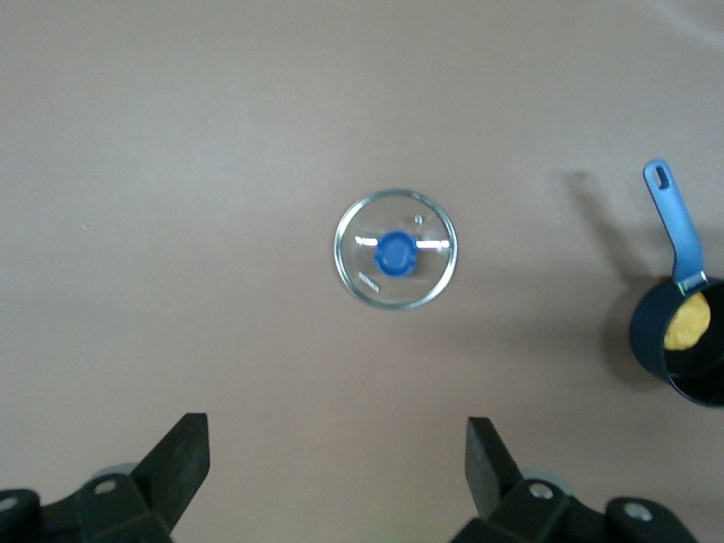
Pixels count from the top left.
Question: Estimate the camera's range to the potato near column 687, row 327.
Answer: 59.3cm.

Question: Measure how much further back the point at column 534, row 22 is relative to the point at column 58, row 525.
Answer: 48.5cm.

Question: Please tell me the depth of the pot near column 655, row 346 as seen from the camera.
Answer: 57.3cm.

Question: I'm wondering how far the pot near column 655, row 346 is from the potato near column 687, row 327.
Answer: 6.4cm.

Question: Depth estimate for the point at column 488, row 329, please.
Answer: 64.1cm.

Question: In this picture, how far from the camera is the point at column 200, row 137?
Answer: 61.5cm.

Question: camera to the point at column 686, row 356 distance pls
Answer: 62.4cm.

